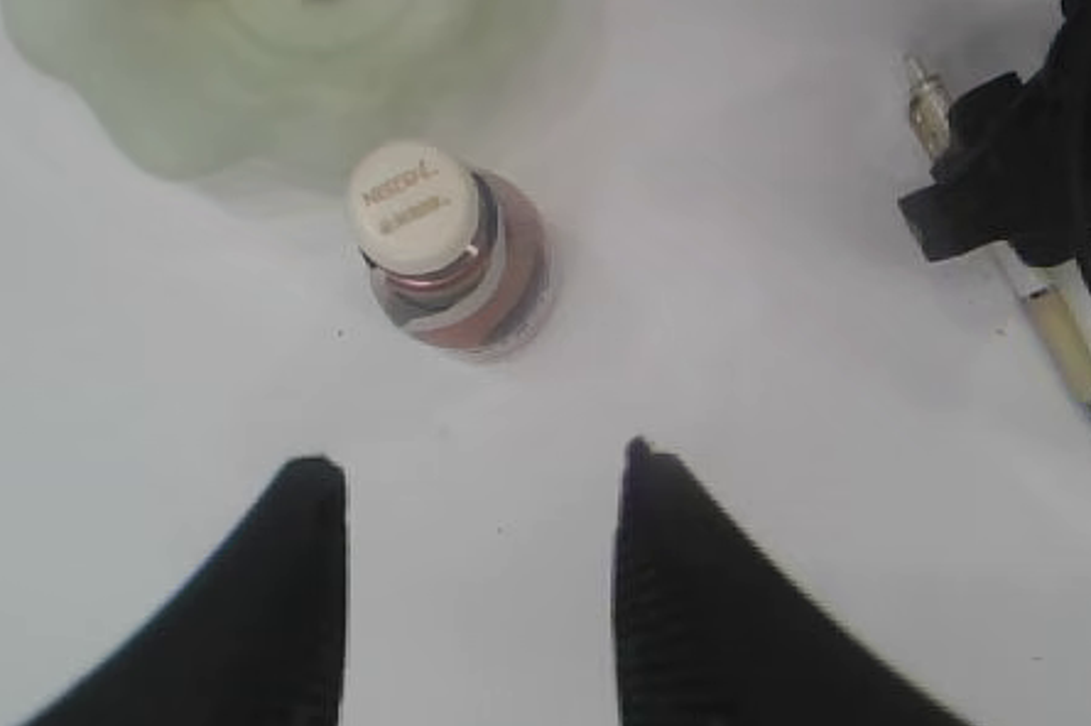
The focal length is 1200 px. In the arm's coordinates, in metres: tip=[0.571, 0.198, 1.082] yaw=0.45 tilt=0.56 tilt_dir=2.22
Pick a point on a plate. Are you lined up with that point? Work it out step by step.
Plate: pixel (302, 55)
Where the gripper would land: (582, 470)
Gap right in the image: about -0.108 m
Gap up in the image: about 0.159 m
Image right, in the arm's axes = (cos(yaw), sin(yaw)) = (cos(0.45), sin(0.45)) = (0.900, 0.435)
Image up, in the arm's axes = (-sin(yaw), cos(yaw)) = (-0.435, 0.900)
Move = gap right * image right + gap up * image up = -0.108 * (0.900, 0.435) + 0.159 * (-0.435, 0.900) = (-0.166, 0.096) m
Goal = tip + move = (0.571, 0.198) + (-0.166, 0.096) = (0.405, 0.294) m
Length of the move = sqrt((-0.166)^2 + 0.096^2) = 0.192 m
Lined up (within 0.02 m)? 0.192 >= 0.02, so no
